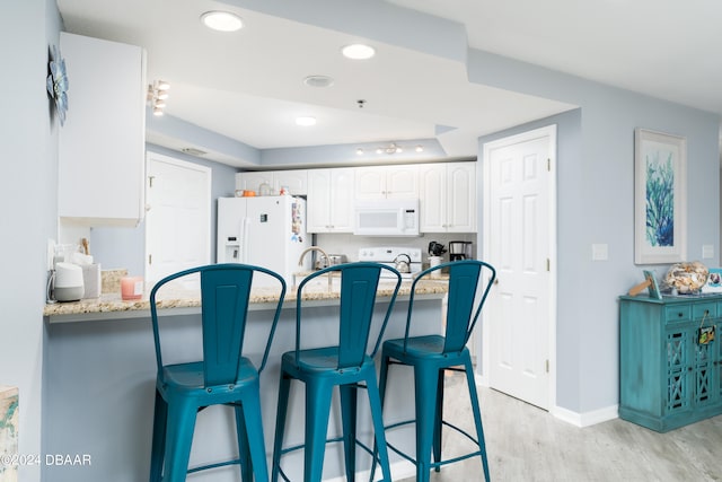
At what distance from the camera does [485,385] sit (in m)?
3.89

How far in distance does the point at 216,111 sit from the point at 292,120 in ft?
2.18

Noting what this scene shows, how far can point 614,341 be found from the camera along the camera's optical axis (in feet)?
10.7

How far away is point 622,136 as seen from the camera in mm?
3332

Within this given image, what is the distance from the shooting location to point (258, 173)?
547cm

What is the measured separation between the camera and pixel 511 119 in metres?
3.43

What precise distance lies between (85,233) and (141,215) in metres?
1.29

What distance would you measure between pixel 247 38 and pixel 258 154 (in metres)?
3.40

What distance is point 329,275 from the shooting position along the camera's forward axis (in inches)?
86.7

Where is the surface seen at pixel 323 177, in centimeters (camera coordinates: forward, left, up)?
(535, 44, 74)

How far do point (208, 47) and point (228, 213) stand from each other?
304cm

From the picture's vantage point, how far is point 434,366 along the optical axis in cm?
200

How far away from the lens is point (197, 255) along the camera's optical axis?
16.0ft

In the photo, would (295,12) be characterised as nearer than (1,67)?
No

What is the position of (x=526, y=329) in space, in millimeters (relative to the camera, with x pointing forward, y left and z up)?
(3523, -1269, -676)

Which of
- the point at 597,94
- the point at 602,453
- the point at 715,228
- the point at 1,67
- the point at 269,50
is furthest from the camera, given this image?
the point at 715,228

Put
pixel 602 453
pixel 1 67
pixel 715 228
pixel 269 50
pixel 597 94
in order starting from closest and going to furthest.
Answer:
pixel 1 67, pixel 269 50, pixel 602 453, pixel 597 94, pixel 715 228

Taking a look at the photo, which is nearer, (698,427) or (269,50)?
(269,50)

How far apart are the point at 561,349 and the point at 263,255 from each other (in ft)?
9.99

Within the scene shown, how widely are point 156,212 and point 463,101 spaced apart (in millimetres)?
2938

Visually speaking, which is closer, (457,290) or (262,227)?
(457,290)

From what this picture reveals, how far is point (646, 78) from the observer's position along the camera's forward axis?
123 inches

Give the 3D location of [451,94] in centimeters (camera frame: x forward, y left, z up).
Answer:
(286, -57, 92)
